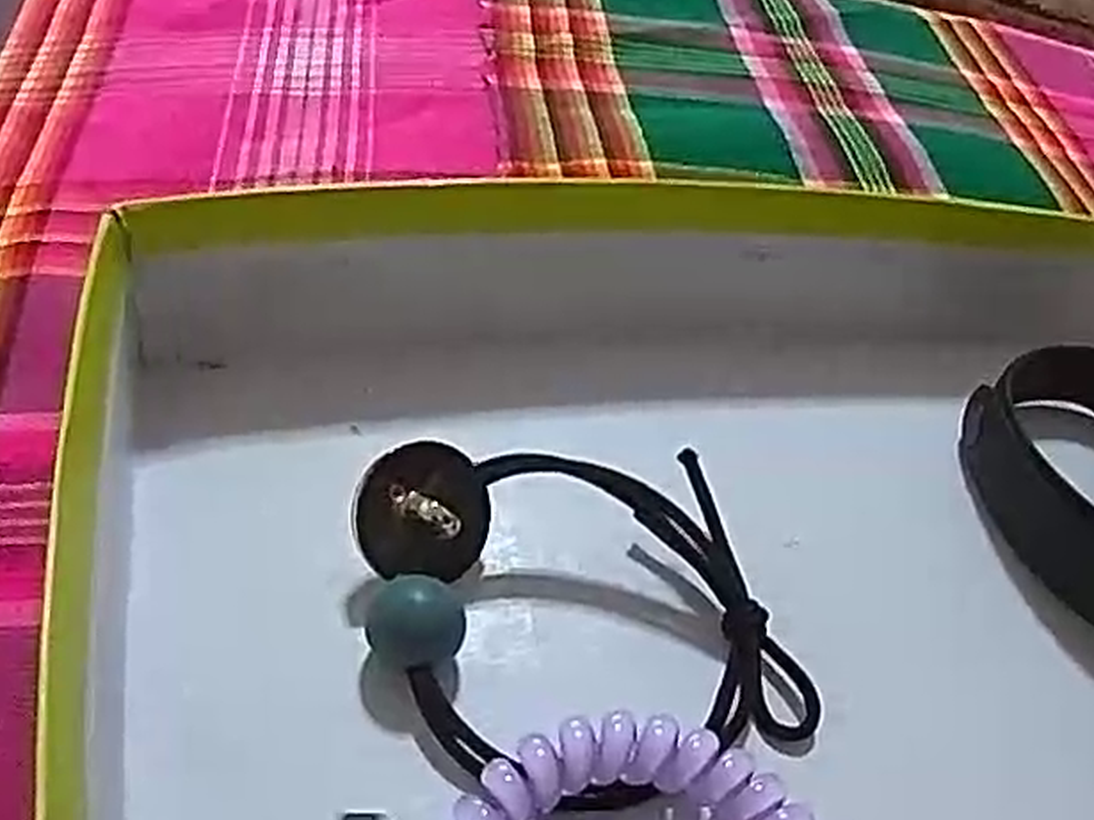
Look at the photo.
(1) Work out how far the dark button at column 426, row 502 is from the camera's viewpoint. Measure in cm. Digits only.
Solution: 14.8
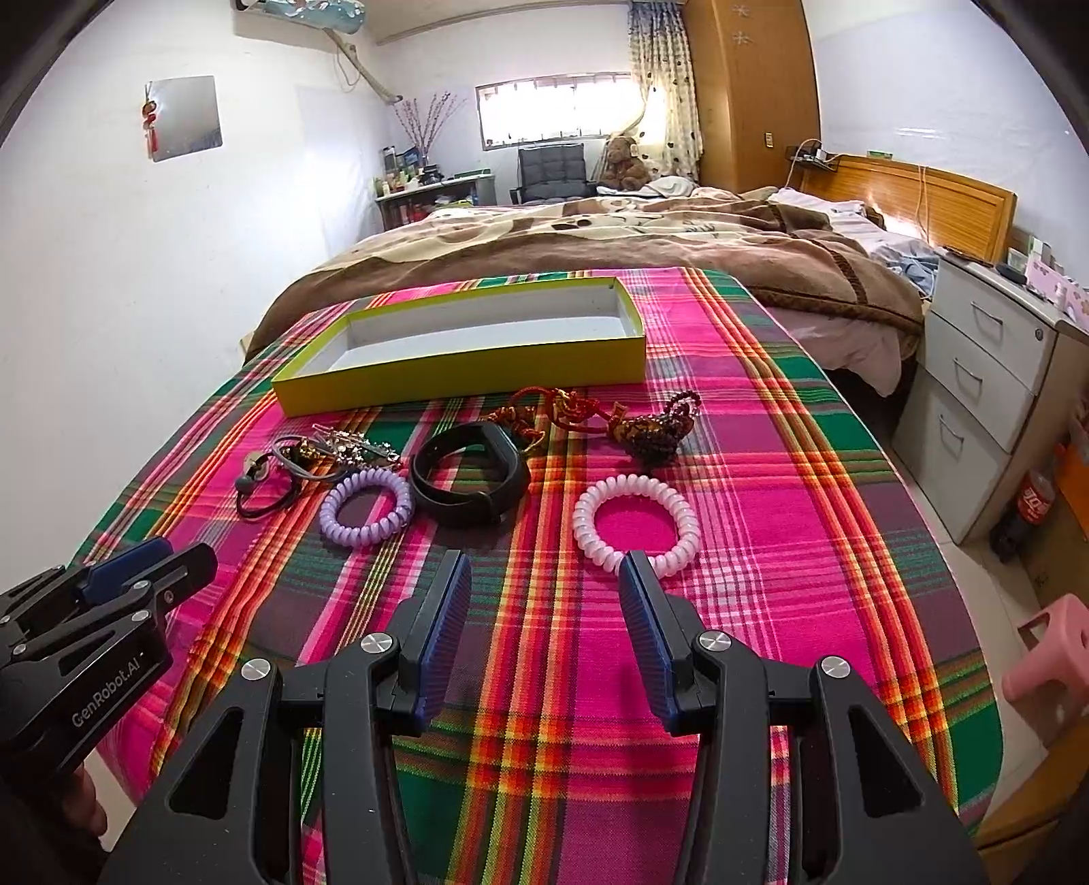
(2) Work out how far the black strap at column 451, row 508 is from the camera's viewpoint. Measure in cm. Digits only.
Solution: 17.8
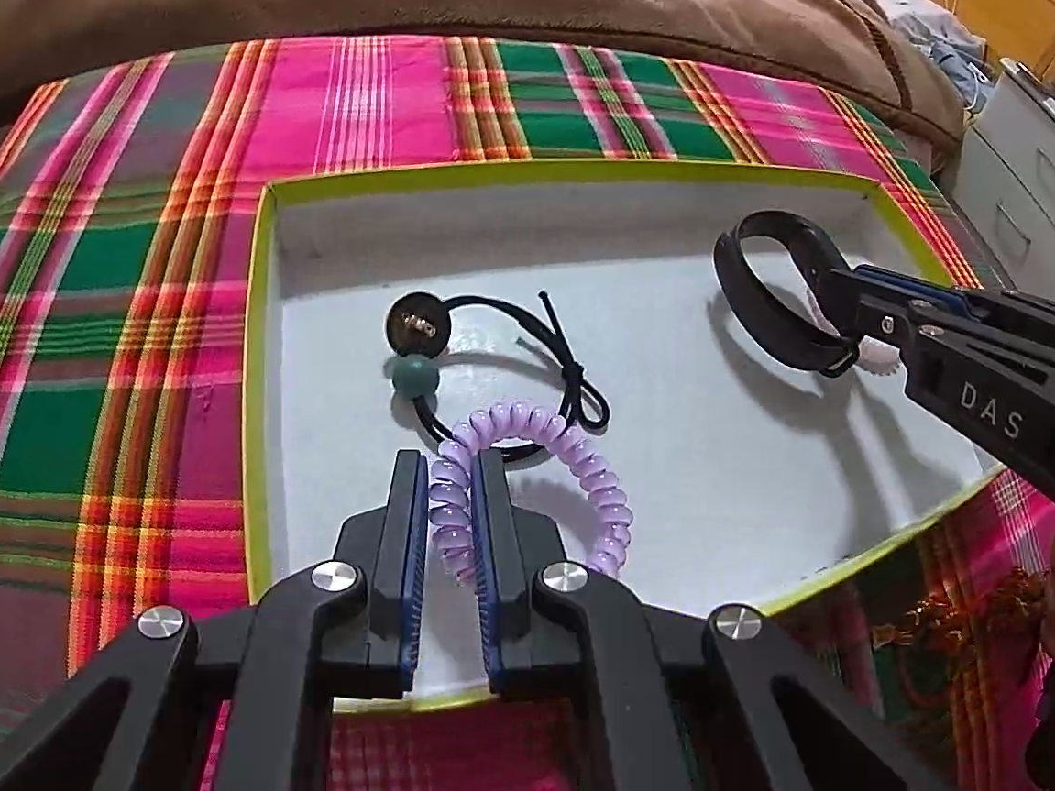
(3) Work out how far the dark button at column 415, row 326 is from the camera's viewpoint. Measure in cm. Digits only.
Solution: 16.3
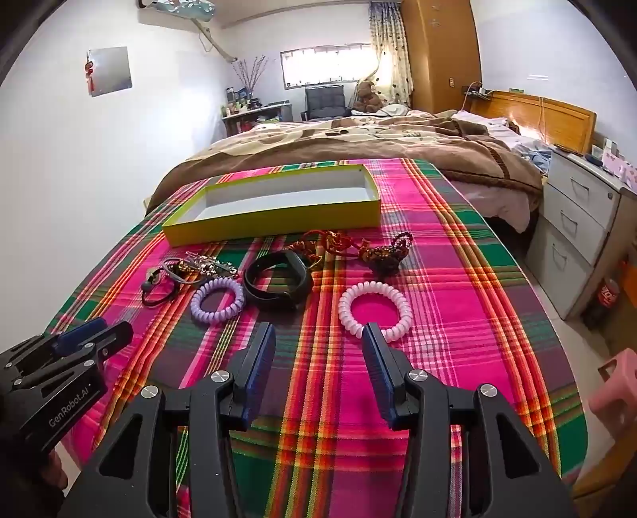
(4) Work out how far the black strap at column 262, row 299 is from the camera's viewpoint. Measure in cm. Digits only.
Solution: 17.9
